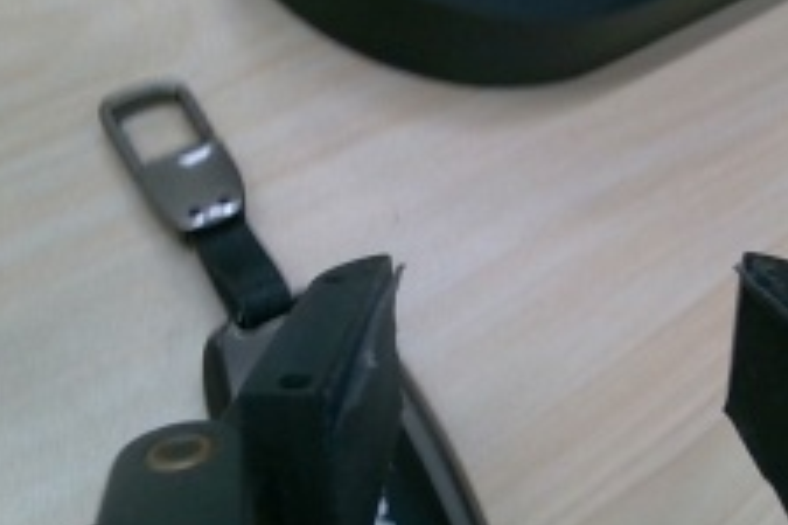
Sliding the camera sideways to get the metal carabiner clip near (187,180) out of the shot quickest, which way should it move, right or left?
Right
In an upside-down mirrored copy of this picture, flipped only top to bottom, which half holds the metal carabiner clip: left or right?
Left
